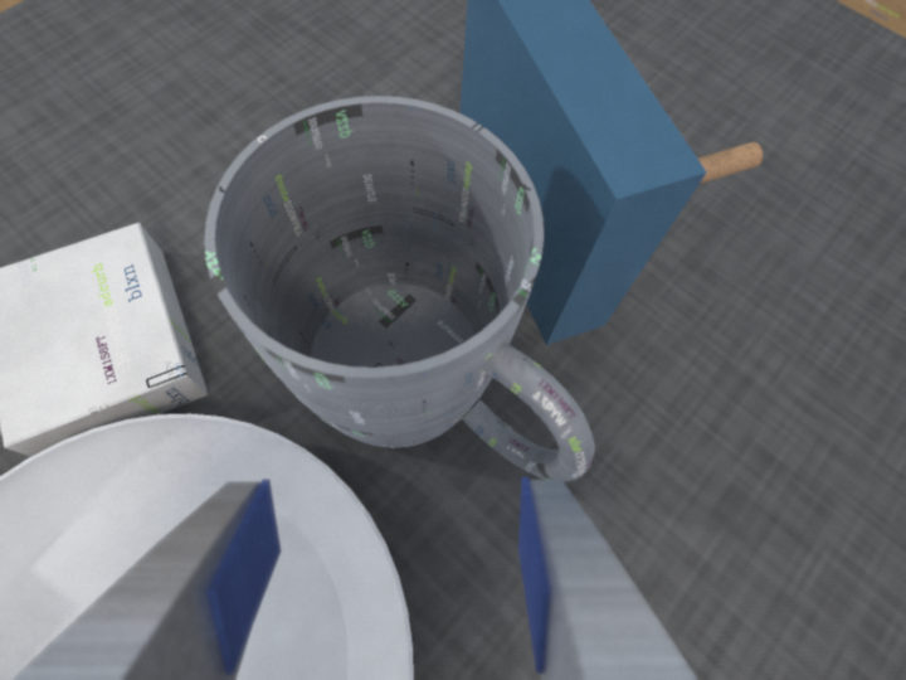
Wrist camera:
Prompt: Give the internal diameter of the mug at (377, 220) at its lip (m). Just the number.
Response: 0.083

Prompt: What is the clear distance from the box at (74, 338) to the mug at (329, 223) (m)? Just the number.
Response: 0.038

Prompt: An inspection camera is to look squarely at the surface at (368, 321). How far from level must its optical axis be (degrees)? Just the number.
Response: 90

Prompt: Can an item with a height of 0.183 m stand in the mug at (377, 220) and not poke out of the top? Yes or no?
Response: no

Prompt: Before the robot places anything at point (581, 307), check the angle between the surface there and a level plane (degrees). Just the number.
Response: 90

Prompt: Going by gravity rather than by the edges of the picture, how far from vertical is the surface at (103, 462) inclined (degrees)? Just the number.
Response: 57

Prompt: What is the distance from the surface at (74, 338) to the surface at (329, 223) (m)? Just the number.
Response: 0.109

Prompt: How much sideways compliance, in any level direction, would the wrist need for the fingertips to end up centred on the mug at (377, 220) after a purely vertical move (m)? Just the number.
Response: 0.078

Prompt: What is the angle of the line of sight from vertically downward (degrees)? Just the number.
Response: 24

